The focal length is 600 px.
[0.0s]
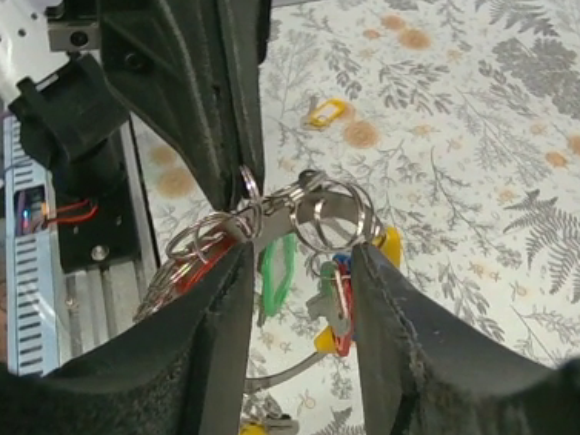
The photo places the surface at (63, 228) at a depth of 566 mm.
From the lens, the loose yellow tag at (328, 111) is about 665 mm away.
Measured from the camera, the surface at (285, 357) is 505 mm away.
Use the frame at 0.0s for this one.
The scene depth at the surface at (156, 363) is 77 mm.
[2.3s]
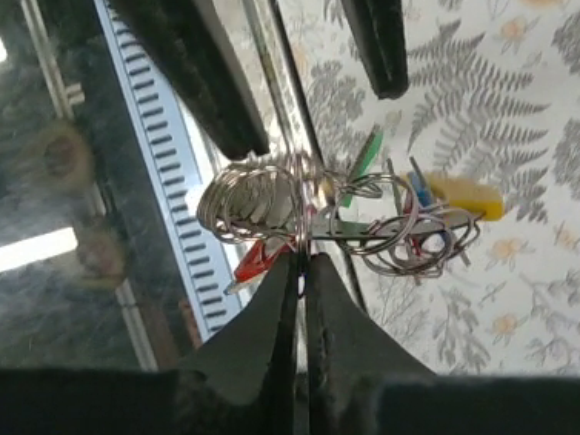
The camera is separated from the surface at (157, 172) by 471 mm.
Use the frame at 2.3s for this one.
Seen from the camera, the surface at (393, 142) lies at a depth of 435 mm.
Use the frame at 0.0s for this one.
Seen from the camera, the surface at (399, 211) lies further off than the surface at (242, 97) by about 430 mm.
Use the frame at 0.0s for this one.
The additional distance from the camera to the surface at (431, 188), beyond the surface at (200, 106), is 445 mm.
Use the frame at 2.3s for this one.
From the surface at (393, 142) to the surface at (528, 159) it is 96 mm.
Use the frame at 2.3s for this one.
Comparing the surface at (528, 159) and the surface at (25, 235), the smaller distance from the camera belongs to the surface at (528, 159).
